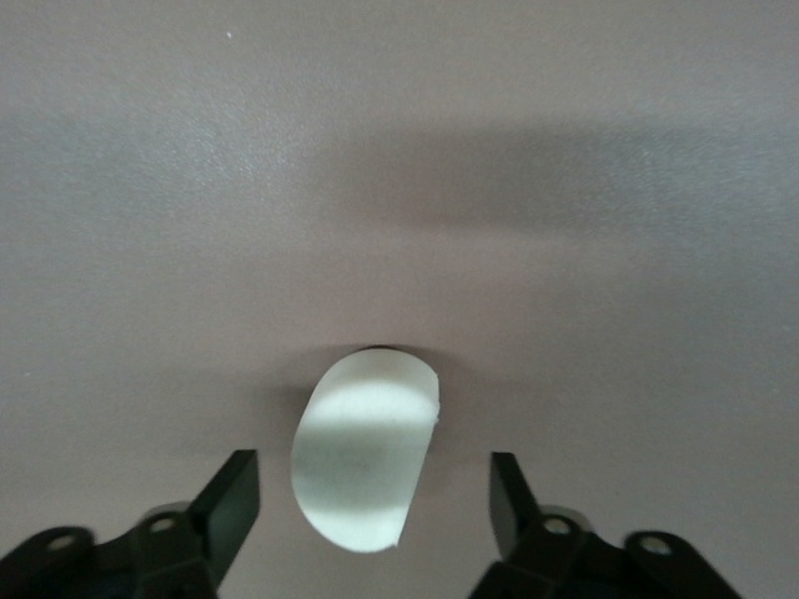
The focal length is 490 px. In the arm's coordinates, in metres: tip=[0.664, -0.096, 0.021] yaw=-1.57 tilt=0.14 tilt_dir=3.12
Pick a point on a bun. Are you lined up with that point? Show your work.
Bun: pixel (361, 464)
Spot straight below the gripper: (373, 487)
Error right in the image ≈ -0.002 m
Error up in the image ≈ 0.015 m
Image right, in the arm's axes = (cos(yaw), sin(yaw)) = (cos(-1.57), sin(-1.57)) = (0.001, -1.000)
Image up, in the arm's axes = (-sin(yaw), cos(yaw)) = (1.000, 0.001)
Move = error right * image right + error up * image up = -0.002 * (0.001, -1.000) + 0.015 * (1.000, 0.001) = (0.015, 0.002) m
Target = tip + move = (0.664, -0.096) + (0.015, 0.002) = (0.679, -0.094) m
Distance to move = sqrt(0.015^2 + 0.002^2) = 0.015 m
Lined up (within 0.02 m)? 0.015 < 0.02, so yes
